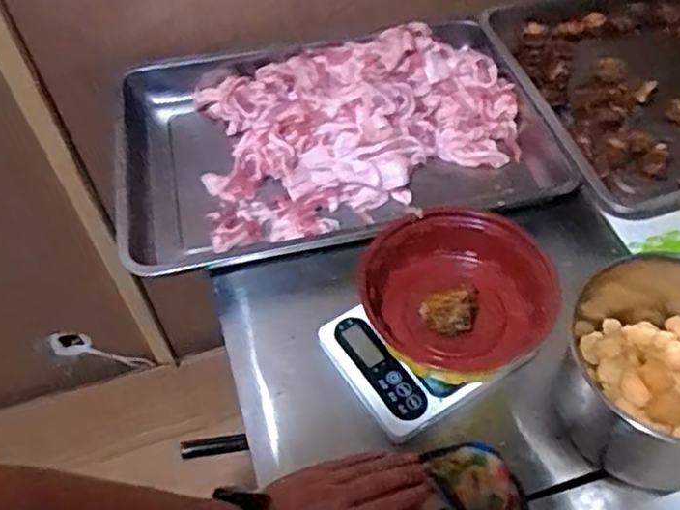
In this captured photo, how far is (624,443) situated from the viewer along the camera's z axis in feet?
1.90

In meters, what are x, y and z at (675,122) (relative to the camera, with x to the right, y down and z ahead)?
(0.403, -0.159, 0.810)

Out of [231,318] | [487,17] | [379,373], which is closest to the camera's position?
[379,373]

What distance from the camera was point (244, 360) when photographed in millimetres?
675

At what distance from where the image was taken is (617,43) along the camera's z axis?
921 mm

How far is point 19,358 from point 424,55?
933 mm

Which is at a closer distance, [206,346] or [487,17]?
[487,17]

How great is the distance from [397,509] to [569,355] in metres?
0.21

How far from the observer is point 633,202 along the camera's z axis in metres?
0.75

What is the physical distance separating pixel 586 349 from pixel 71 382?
3.529 feet

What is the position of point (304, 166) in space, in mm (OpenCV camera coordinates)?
(-40, -101, 794)

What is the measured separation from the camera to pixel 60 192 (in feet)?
3.52

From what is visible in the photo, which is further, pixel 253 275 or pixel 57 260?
pixel 57 260

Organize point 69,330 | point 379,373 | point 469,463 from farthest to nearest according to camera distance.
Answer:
point 69,330 > point 379,373 > point 469,463

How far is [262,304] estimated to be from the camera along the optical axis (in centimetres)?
71.4

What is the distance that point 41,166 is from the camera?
1036 millimetres

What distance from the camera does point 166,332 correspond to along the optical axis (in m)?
1.32

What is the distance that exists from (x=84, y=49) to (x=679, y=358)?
2.885ft

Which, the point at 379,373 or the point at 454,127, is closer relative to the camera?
the point at 379,373

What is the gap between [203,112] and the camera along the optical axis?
2.891ft

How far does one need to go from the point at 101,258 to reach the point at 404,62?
0.63m

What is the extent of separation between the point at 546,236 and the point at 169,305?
769mm

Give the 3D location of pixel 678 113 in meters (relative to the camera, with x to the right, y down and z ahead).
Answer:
(0.410, -0.171, 0.817)
